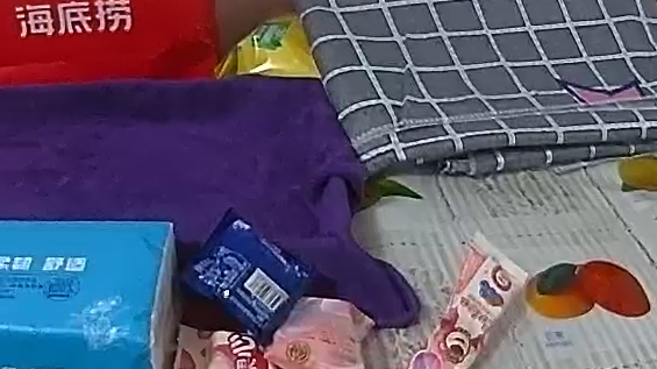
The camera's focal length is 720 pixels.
If the blue tissue pack at x=58, y=313 were moved to the other side of the blue snack pack at x=238, y=271, which way would it travel in the picture, right or left?
right
Which direction, left or right, is a sideways-moving arm going if it passes over the blue tissue pack at x=58, y=313 before the blue snack pack at x=238, y=271?
right
